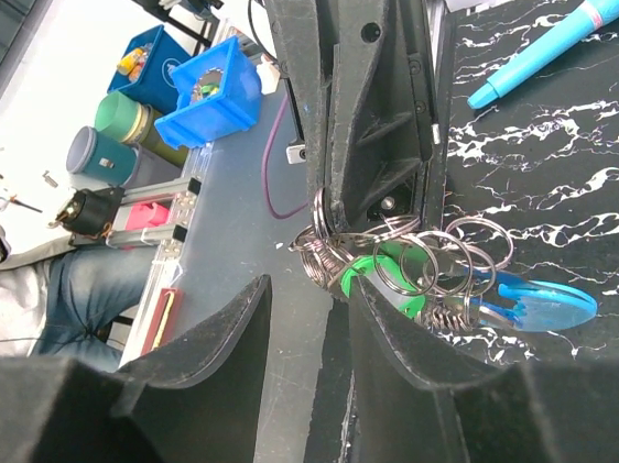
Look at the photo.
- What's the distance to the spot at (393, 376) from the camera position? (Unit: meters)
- It's about 0.070 meters away.
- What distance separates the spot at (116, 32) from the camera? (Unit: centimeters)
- Its depth is about 241.9 centimeters.
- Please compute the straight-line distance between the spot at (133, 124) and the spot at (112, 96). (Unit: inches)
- They're about 7.9 inches apart.
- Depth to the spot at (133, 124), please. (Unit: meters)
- Depth: 2.234 meters.
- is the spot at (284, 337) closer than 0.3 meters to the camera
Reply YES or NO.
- NO.
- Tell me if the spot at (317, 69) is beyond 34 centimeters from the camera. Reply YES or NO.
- NO.
